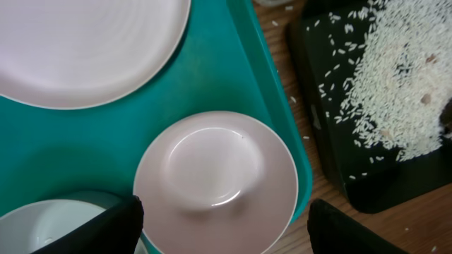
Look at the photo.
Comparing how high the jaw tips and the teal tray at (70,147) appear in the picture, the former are lower.
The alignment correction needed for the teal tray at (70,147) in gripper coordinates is 13.2 centimeters to the left and 2.9 centimeters down.
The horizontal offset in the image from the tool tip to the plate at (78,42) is 12.1 centimeters to the left.
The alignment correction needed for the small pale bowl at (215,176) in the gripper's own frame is 1.0 centimeters to the left and 6.0 centimeters down.
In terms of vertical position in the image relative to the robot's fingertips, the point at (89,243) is further down.
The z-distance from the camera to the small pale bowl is 21.1 centimeters.
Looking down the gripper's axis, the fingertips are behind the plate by 12.6 centimeters.
